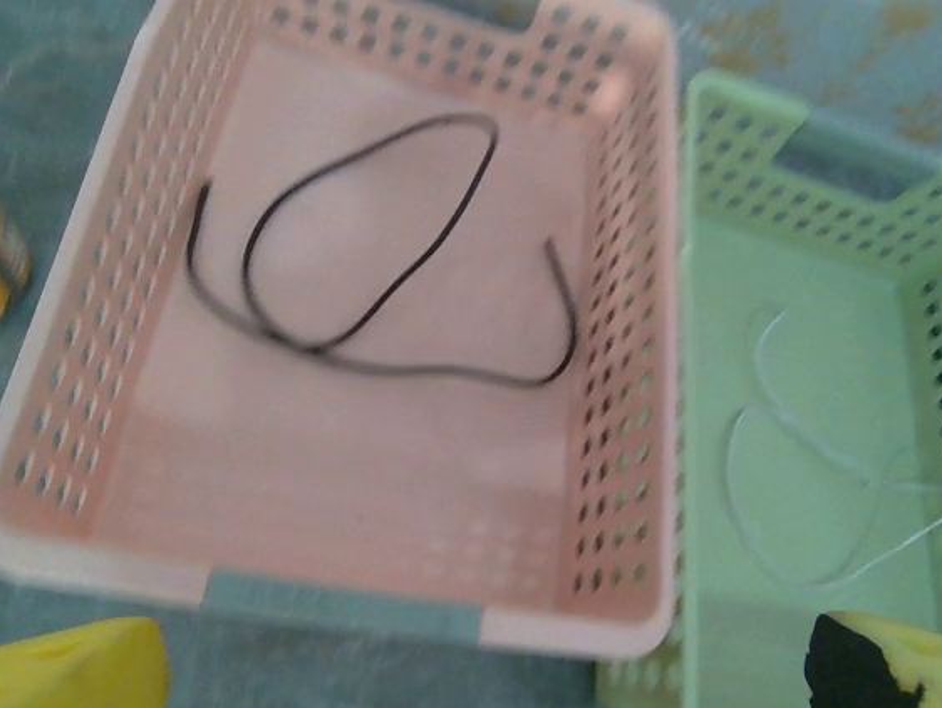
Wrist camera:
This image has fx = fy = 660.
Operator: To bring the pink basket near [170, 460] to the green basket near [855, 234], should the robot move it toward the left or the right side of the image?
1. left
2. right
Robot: 2.
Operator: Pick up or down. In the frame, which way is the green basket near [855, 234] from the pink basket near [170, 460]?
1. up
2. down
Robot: 1.
